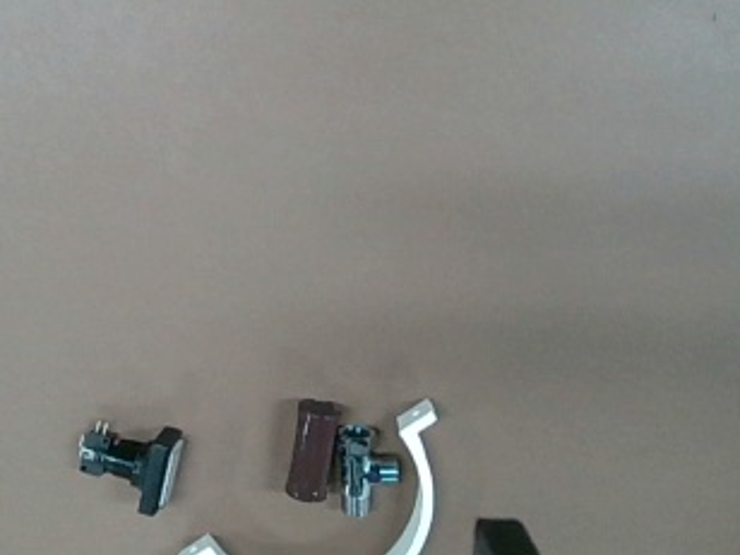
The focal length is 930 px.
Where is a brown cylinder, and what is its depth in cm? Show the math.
Location: (315, 431)
Edges: (305, 501), (321, 401)
Span in pixels = sqrt((321 - 305)**2 + (501 - 401)**2) = 101 px
Real span ~ 6.6 cm
Depth = focal length * real span / span in pixels = 930 * 6.6 / 101 = 60.8 cm
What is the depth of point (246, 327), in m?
0.615
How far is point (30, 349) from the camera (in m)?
0.618
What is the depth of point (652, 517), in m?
0.634
